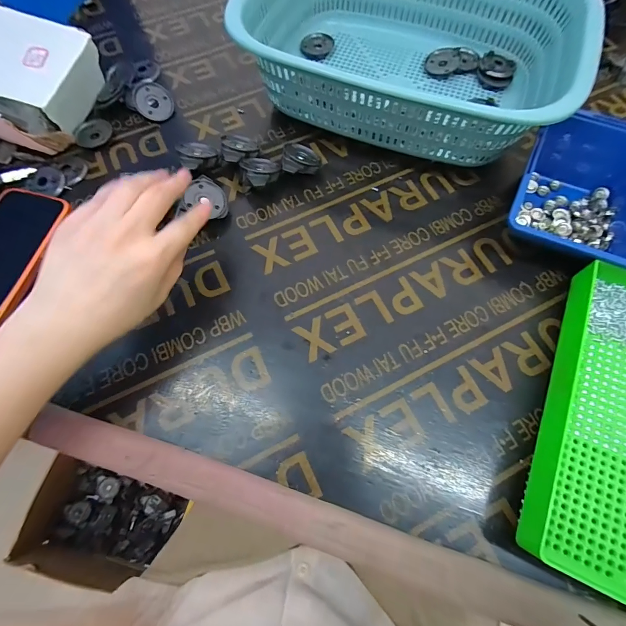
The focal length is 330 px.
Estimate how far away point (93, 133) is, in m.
0.378
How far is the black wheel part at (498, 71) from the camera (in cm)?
40.2
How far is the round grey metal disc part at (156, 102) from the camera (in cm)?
39.5
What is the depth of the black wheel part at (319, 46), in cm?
42.6
